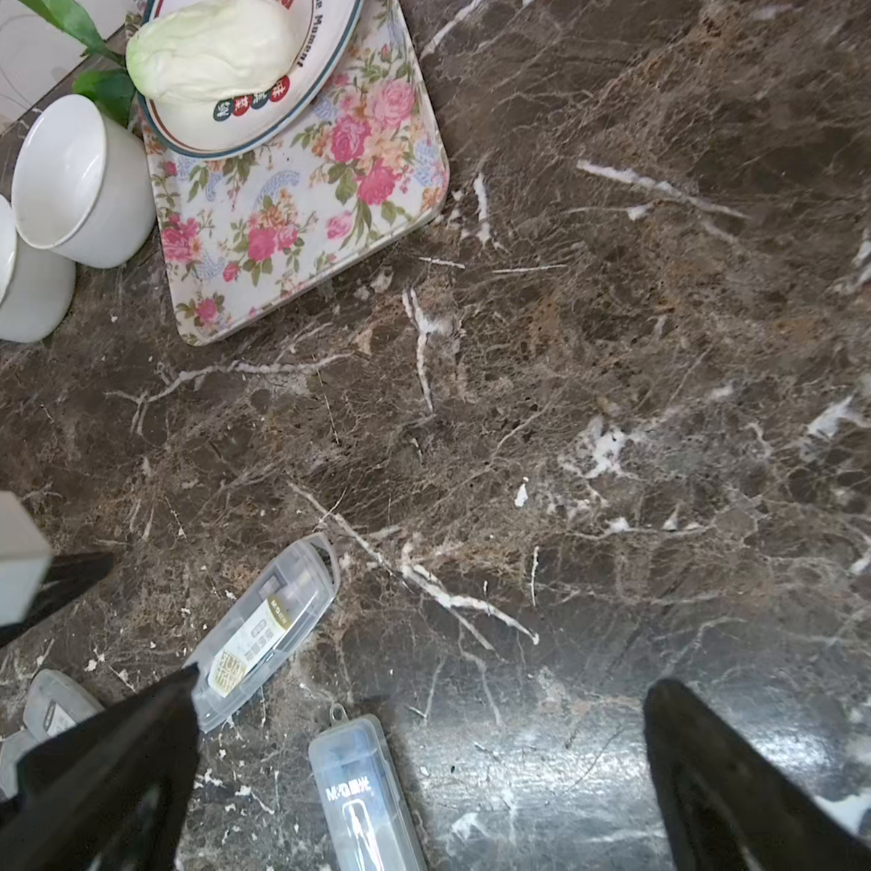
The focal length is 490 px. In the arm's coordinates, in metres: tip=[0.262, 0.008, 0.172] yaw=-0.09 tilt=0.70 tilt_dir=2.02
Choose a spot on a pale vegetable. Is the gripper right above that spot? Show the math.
Pale vegetable: at (217, 49)
Going straight down, the gripper lands at: (552, 582)
Gap right in the picture ≈ -0.188 m
Gap up in the picture ≈ 0.296 m
Picture right, in the arm's axes = (cos(yaw), sin(yaw)) = (cos(-0.09), sin(-0.09)) = (0.996, -0.090)
Picture up, in the arm's axes = (-sin(yaw), cos(yaw)) = (0.090, 0.996)
Move = gap right × picture right + gap up × picture up = -0.188 × (0.996, -0.090) + 0.296 × (0.090, 0.996) = (-0.161, 0.312) m
New position = tip + move = (0.262, 0.008) + (-0.161, 0.312) = (0.101, 0.320) m
Distance to move = √((-0.161)² + 0.312²) = 0.351 m
Lined up (within 0.02 m)? 0.351 ≥ 0.02, so no
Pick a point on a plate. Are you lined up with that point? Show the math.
Plate: at (207, 131)
Going straight down, the gripper lands at: (552, 582)
Gap right in the picture ≈ -0.230 m
Gap up in the picture ≈ 0.278 m
Picture right, in the arm's axes = (cos(yaw), sin(yaw)) = (cos(-0.09), sin(-0.09)) = (0.996, -0.090)
Picture up, in the arm's axes = (-sin(yaw), cos(yaw)) = (0.090, 0.996)
Move = gap right × picture right + gap up × picture up = -0.230 × (0.996, -0.090) + 0.278 × (0.090, 0.996) = (-0.204, 0.298) m
New position = tip + move = (0.262, 0.008) + (-0.204, 0.298) = (0.058, 0.306) m
Distance to move = √((-0.204)² + 0.298²) = 0.361 m
Lined up (within 0.02 m)? 0.361 ≥ 0.02, so no
